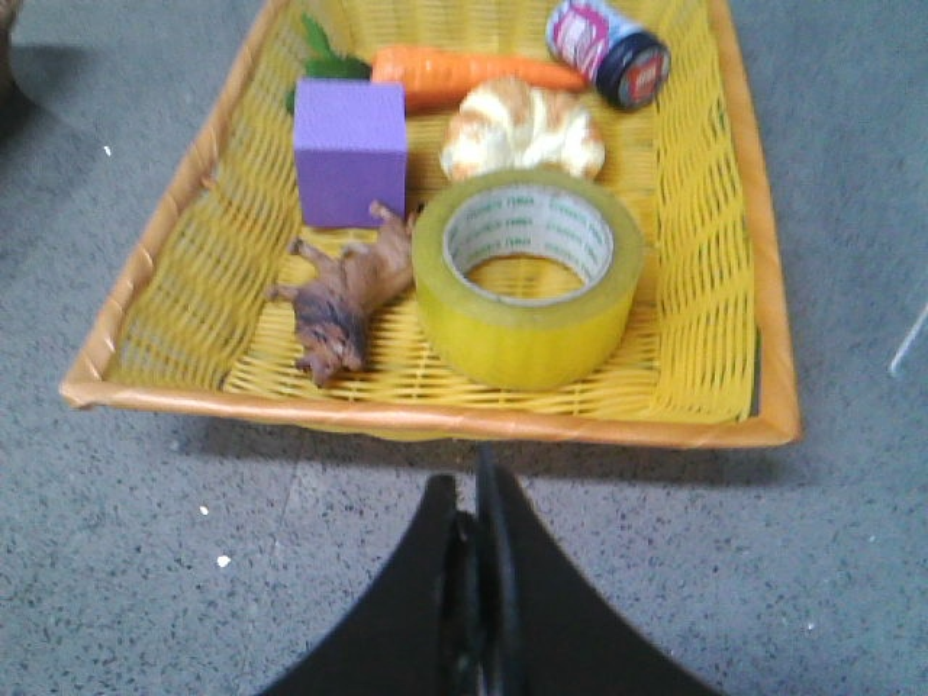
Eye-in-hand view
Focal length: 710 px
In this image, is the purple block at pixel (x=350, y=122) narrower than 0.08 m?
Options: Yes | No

Yes

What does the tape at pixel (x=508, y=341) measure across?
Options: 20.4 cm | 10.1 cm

10.1 cm

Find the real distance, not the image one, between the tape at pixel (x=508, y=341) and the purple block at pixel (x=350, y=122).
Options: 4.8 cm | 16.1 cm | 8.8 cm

16.1 cm

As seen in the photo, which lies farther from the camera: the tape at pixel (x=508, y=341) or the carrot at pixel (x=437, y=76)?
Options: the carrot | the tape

the carrot

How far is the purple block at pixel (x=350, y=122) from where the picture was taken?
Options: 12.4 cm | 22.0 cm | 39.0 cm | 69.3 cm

39.0 cm

